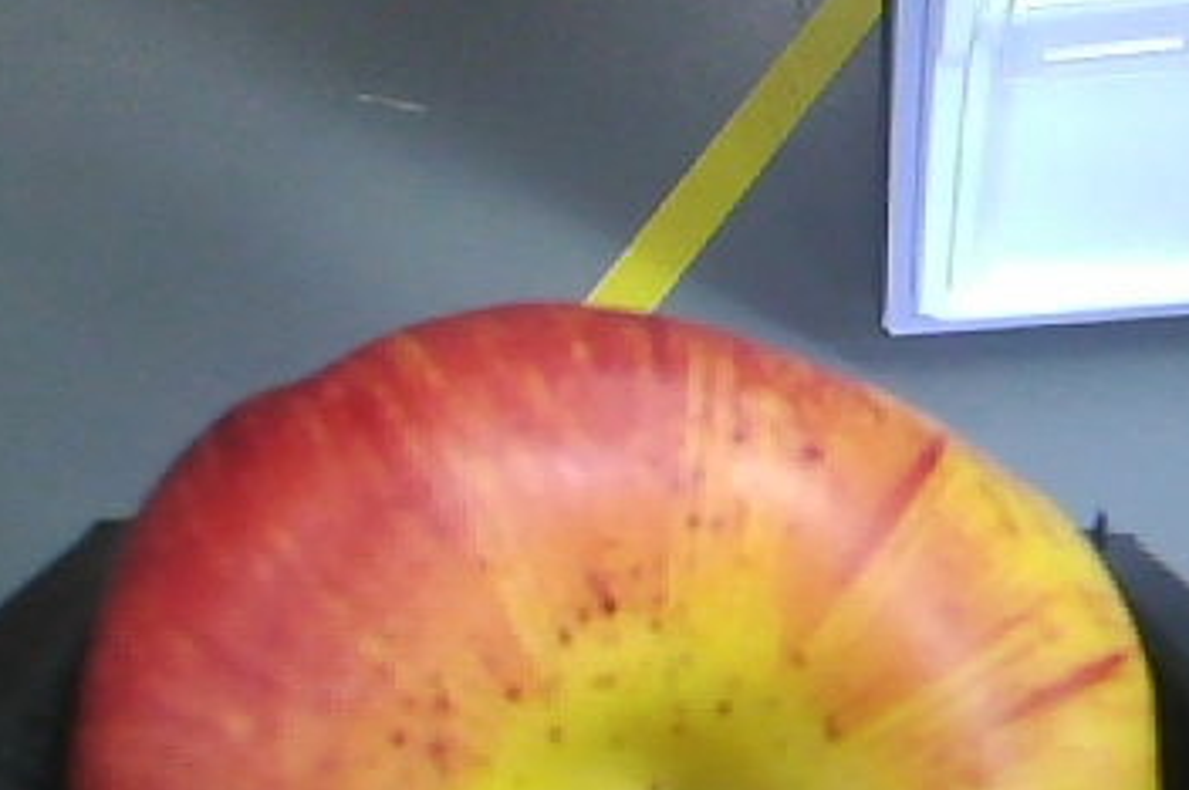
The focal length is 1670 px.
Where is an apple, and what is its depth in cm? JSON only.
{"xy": [592, 703], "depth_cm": 9.4}
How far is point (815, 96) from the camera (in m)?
1.46
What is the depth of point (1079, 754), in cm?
9.4
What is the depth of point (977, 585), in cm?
9.8
